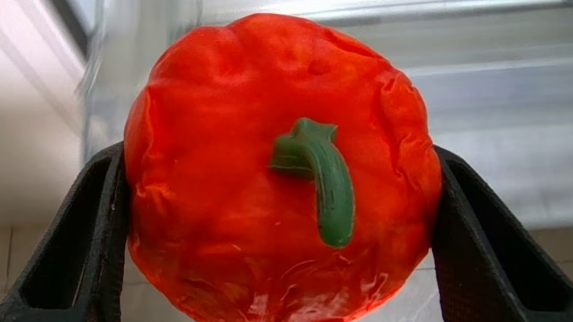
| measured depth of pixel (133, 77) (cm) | 36.3 |
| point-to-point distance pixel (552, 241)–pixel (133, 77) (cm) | 113.5 |
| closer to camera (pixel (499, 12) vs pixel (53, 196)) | pixel (499, 12) |
